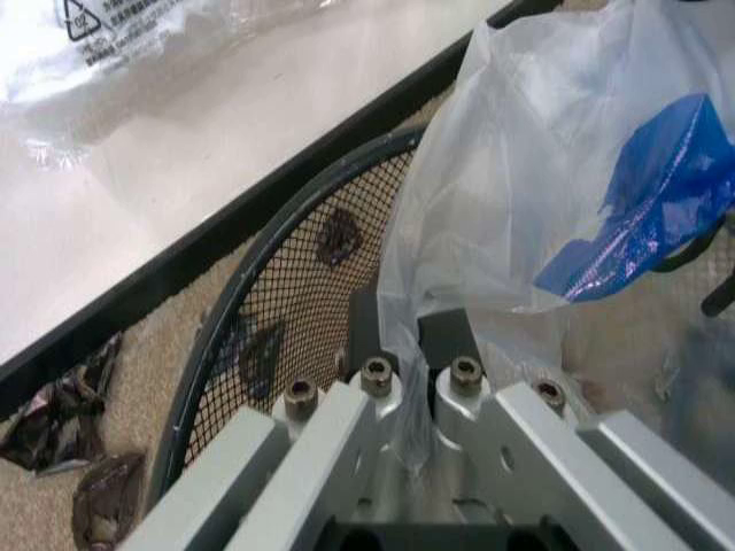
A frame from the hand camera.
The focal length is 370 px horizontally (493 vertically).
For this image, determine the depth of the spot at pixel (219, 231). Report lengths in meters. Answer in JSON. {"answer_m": 0.429}
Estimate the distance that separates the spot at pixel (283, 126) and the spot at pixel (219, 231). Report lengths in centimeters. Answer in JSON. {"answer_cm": 11.6}
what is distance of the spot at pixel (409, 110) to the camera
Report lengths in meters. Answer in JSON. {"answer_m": 0.518}
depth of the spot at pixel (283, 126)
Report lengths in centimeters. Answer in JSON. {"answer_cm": 41.1}
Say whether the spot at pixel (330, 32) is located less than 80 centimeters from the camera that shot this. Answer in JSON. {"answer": true}
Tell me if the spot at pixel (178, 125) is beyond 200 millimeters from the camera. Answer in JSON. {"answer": true}
